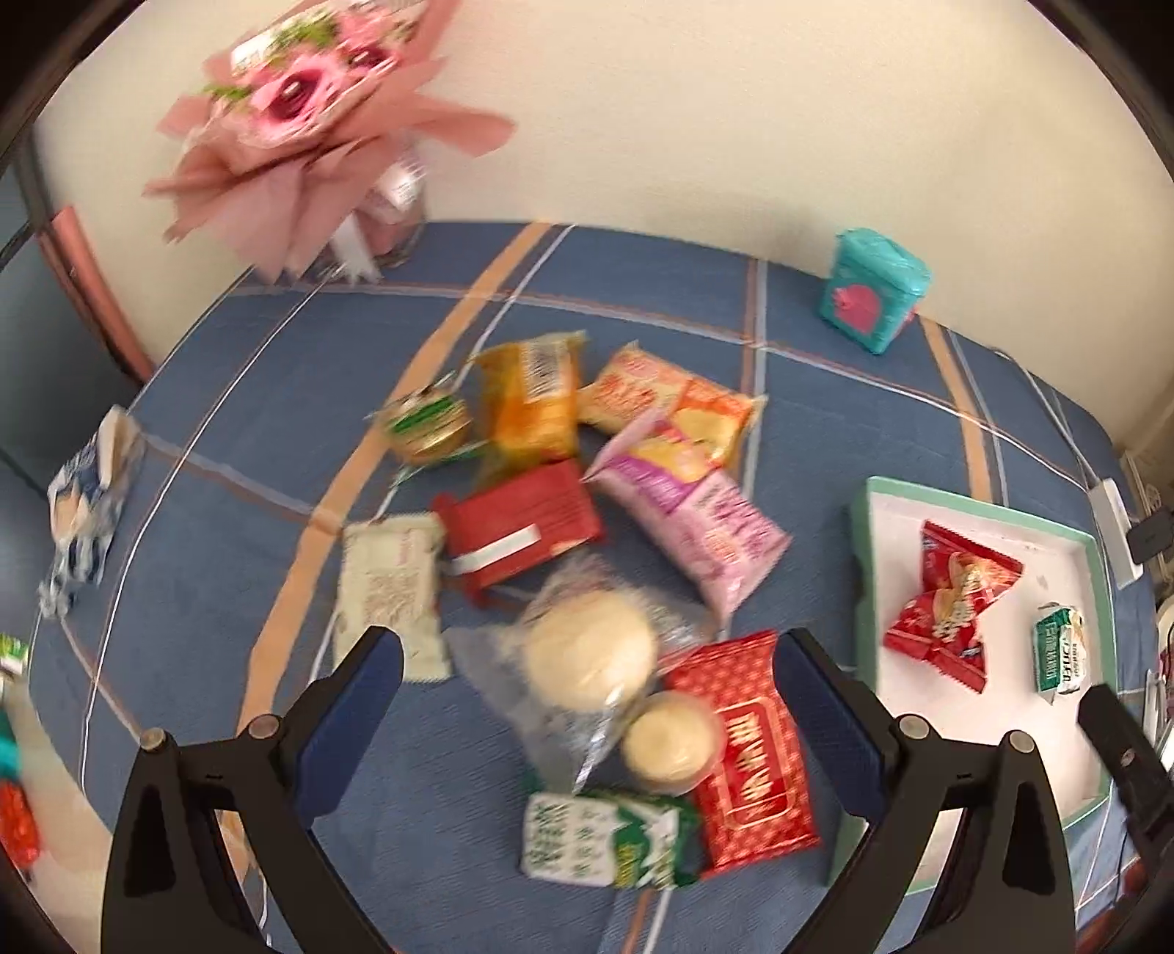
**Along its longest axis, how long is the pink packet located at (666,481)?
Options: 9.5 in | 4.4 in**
4.4 in

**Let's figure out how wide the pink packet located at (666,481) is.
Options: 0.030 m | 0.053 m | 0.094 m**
0.053 m

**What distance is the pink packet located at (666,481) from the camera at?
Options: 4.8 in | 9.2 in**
9.2 in

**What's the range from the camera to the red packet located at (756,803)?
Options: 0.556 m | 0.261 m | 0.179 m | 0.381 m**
0.179 m

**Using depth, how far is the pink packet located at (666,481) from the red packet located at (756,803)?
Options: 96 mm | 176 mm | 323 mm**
176 mm

